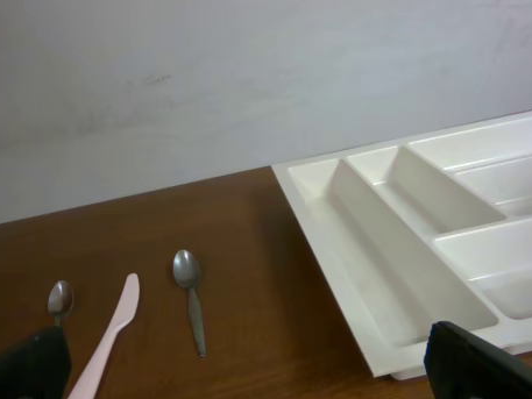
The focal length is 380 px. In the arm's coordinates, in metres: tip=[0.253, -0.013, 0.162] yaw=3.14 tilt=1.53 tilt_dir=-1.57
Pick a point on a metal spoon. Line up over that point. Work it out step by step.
Metal spoon: at (61, 294)
Where the gripper would land: below the picture
Gap right in the picture ~ -0.228 m
Gap up in the picture ~ 0.241 m
Picture right, in the arm's axes = (cos(yaw), sin(yaw)) = (cos(3.14), sin(3.14)) = (-1.000, 0.002)
Picture up, in the arm's axes = (-sin(yaw), cos(yaw)) = (-0.002, -1.000)
Move = gap right * picture right + gap up * picture up = -0.228 * (-1.000, 0.002) + 0.241 * (-0.002, -1.000) = (0.228, -0.241) m
Target = tip + move = (0.253, -0.013) + (0.228, -0.241) = (0.481, -0.254) m
Length of the move = sqrt(0.228**2 + (-0.241)**2) = 0.332 m
Lined up before moving (within 0.02 m)? 0.332 >= 0.02, so no
